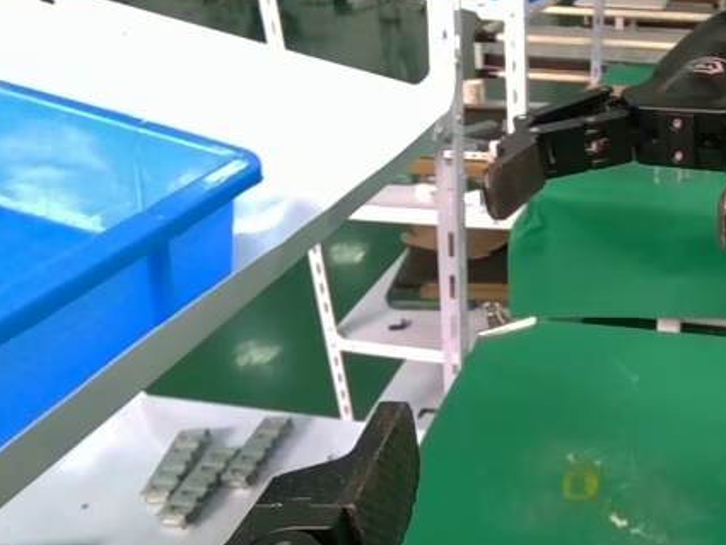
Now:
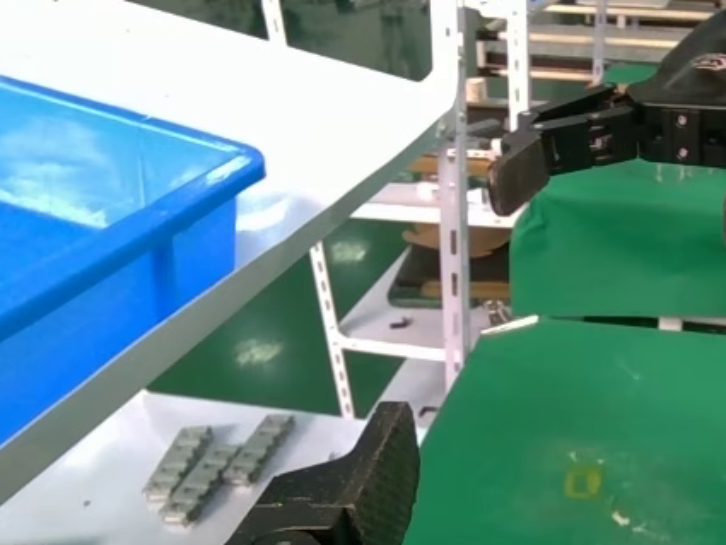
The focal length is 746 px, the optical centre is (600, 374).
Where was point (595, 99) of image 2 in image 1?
[591, 103]
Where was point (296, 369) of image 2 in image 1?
[294, 371]
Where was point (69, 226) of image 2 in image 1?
[66, 230]
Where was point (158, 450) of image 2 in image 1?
[156, 452]
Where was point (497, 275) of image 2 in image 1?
[496, 277]
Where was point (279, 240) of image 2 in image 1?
[277, 242]
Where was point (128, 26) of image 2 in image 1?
[126, 29]
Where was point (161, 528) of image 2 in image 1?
[159, 531]
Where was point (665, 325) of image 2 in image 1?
[663, 326]
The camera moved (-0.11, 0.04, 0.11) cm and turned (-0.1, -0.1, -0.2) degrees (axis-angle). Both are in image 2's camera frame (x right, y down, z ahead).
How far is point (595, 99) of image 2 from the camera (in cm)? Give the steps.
Match in image 1: (591, 103)
Lens distortion: small
Corrected for the turn = (591, 103) rotated by (0.1, 0.1, 0.2) degrees = (593, 102)
Disparity in y = 102 - 99 = 3 px, too small to triangulate
Depth by eye ≈ 34.8 cm
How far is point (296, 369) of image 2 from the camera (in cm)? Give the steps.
Match in image 1: (294, 371)
Lens distortion: small
Corrected for the turn = (294, 371) rotated by (0.1, 0.1, 0.2) degrees = (296, 369)
Disparity in x = 296 - 296 = 0 px, too small to triangulate
Depth by eye ≈ 224.7 cm
